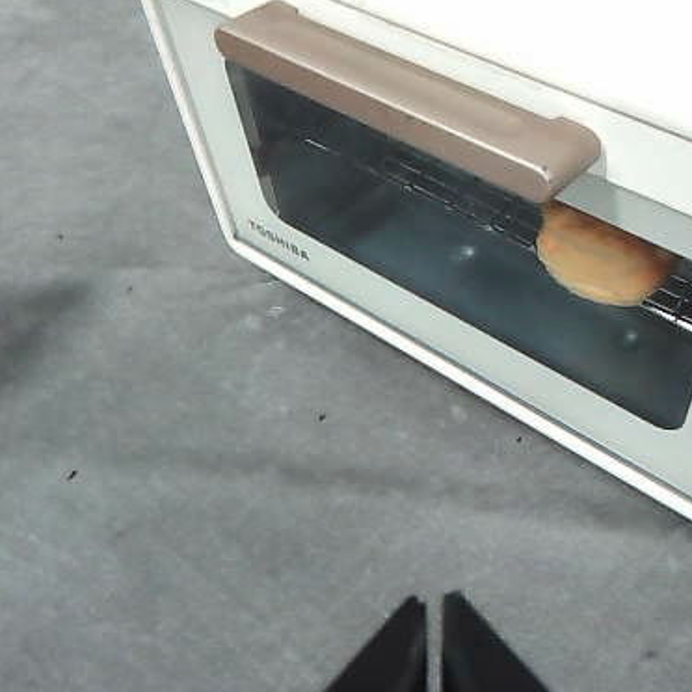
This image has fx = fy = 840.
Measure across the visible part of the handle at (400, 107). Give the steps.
True span ≈ 2.3 cm
Endpoints: (388, 134), (418, 68)
Apparent span = √((418 − 388)² + (134 − 68)²) = 72 px
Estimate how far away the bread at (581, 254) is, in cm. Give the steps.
True span ≈ 5.0 cm
Endpoints: (539, 235), (658, 288)
Apparent span = √((658 − 539)² + (288 − 235)²) = 130 px
Depth = focal length × true span / apparent span = 840 × 5.0 / 130 = 32.3 cm
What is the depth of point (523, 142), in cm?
23.3
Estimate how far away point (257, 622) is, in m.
0.361
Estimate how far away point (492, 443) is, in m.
0.407
